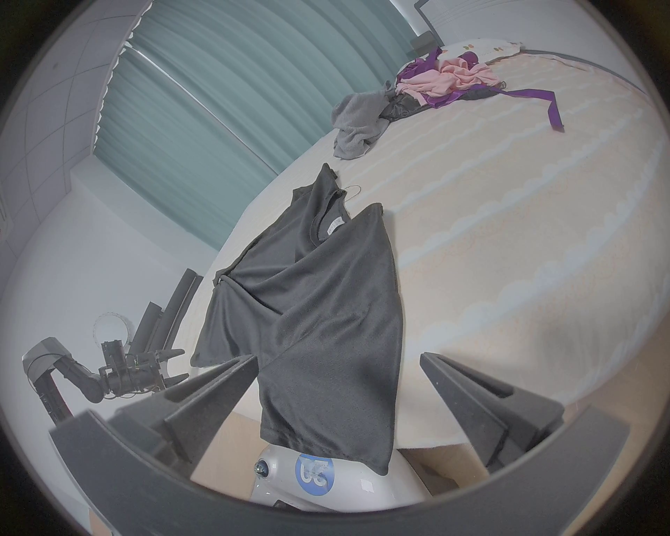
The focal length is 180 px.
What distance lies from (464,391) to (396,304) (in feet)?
0.295

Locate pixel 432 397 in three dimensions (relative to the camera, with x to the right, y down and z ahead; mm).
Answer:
(61, 80, 89)

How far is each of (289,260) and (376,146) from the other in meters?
0.324

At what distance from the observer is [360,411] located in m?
0.106

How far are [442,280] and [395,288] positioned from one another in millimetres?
39

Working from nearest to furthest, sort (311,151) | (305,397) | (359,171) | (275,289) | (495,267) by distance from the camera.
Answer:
(495,267), (305,397), (275,289), (359,171), (311,151)

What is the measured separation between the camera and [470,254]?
11.9 cm

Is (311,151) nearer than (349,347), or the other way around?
(349,347)

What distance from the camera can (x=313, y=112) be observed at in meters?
1.179

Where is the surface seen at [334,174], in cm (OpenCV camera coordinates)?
(0.0, -21.4, 38.6)

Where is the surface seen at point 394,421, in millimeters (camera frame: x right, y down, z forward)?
(40, 102, 95)

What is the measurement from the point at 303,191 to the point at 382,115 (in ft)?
1.027

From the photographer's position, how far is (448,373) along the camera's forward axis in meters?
0.065

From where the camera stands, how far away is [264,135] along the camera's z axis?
1.307m

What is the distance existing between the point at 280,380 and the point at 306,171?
69.9cm

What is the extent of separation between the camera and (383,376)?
11.2cm

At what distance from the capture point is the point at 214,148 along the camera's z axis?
1337 mm

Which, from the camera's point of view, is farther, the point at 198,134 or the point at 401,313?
the point at 198,134

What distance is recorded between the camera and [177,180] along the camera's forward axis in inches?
60.46

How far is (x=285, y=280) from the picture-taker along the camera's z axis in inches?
10.38

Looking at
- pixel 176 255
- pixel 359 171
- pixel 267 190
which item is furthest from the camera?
pixel 176 255

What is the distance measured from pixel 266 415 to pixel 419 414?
150mm

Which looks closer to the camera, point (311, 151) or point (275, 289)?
point (275, 289)
